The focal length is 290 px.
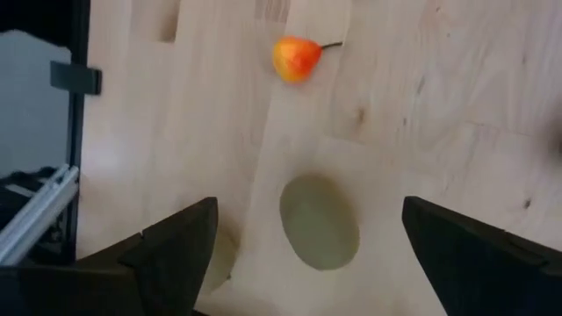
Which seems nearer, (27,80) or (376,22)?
(376,22)

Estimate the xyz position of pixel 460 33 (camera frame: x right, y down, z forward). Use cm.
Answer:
(12.3, -8.7, 19.4)

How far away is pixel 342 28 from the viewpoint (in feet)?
0.699

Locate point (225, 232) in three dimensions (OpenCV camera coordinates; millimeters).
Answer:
(-54, 69, 271)

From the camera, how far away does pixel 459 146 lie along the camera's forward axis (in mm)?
206

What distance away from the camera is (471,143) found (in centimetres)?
20.3

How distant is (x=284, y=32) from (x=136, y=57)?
14.3 cm

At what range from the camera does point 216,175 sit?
26.3 cm

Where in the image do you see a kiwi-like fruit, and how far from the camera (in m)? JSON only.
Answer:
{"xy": [320, 222], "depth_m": 0.203}

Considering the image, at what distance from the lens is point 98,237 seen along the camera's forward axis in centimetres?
31.6

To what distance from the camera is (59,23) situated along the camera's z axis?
27.6 cm

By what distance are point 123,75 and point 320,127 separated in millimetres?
197

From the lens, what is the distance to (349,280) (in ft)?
0.807

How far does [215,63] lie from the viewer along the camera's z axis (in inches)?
9.64

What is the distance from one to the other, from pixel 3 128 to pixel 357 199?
1.296 ft

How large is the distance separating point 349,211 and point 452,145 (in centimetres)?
9.1

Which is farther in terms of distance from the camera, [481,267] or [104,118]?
[104,118]

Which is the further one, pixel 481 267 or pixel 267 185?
pixel 267 185
